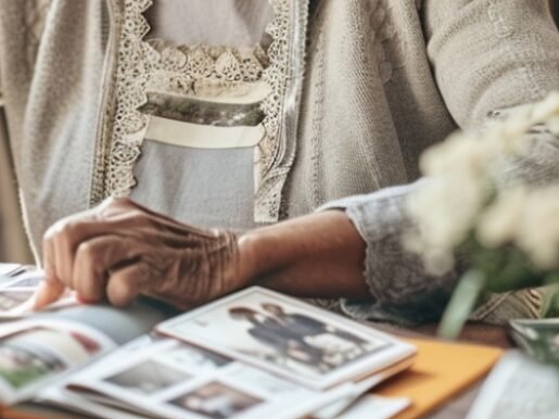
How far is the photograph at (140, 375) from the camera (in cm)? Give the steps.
Edge pixels: (101, 379), (190, 374)
Physical size ≈ 5.7 cm
Size in pixels = √((190 − 101)² + (379 − 374)²) = 89 px
Focal length ≈ 2430 px
Depth = focal length × physical size / size in pixels = 2430 × 5.7 / 89 = 155.6 cm
